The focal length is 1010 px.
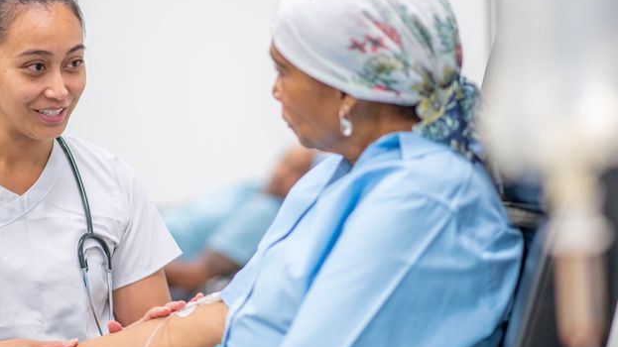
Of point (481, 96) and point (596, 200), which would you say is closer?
point (596, 200)

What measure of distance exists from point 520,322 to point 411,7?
0.41 metres

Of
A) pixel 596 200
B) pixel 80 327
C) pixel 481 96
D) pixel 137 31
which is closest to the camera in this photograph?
pixel 596 200

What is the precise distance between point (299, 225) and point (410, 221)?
23 cm

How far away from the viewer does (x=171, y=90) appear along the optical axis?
13.2 feet

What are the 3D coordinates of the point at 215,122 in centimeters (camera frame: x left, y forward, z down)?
(38, 408, -21)

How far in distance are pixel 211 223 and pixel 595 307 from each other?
2565 mm

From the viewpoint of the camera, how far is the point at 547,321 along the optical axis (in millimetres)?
1217

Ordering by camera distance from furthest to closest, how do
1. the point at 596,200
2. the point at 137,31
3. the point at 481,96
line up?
the point at 137,31 → the point at 481,96 → the point at 596,200

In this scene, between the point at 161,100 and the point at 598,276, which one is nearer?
the point at 598,276

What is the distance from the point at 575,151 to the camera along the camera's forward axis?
43.7 inches

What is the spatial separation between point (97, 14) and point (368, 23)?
9.33ft

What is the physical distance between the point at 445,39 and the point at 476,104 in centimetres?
12

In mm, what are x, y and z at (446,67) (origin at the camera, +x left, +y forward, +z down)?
(-176, 1314, -135)

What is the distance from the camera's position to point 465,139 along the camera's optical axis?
1.34m

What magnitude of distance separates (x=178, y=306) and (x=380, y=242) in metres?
0.51

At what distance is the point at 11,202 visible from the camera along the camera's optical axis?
1694mm

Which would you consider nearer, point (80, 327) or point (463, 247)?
point (463, 247)

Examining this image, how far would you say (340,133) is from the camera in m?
1.36

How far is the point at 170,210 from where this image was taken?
12.7ft

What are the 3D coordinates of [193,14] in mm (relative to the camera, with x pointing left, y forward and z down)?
(460, 4055, -636)

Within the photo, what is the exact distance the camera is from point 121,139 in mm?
3947

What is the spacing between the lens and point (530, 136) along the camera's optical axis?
117 cm
